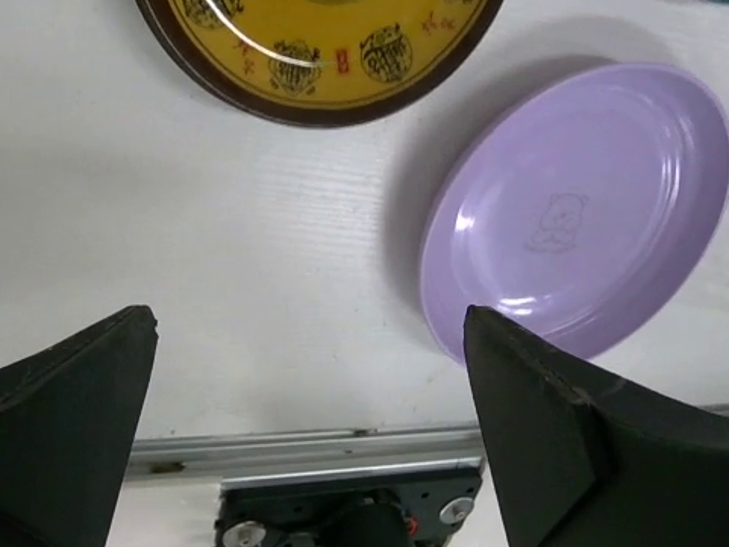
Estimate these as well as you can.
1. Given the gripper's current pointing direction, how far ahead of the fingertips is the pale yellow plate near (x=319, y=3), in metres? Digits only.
0.146
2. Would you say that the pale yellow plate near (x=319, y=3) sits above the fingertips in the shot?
yes
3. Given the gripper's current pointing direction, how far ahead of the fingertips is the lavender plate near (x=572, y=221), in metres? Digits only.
0.153
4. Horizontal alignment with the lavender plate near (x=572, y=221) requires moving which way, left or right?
right
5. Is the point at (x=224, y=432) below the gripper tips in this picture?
yes
